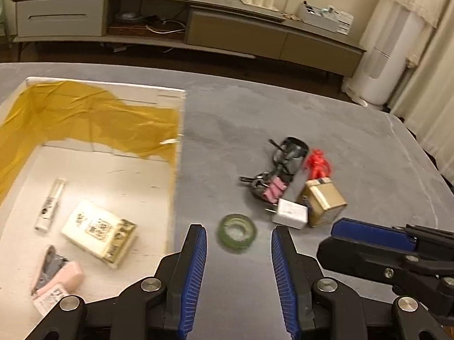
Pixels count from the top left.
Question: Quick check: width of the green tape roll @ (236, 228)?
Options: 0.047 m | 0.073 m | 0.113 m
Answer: 0.047 m

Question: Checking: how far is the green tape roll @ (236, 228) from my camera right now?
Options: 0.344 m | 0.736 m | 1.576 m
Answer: 0.344 m

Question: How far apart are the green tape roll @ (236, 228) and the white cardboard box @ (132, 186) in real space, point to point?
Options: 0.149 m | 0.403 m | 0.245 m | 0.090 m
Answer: 0.149 m

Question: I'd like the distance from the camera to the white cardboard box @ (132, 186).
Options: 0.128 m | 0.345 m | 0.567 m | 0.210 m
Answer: 0.345 m

